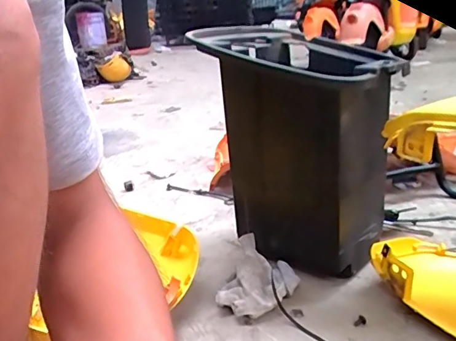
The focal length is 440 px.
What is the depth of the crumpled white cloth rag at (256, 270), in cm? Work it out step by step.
Endpoints: (237, 240), (295, 289)
True size ≈ 10.8 cm
Size in pixels = √((295 − 237)² + (289 − 240)²) = 76 px
Distance = focal length × true size / size in pixels = 440 × 10.8 / 76 = 62.5 cm
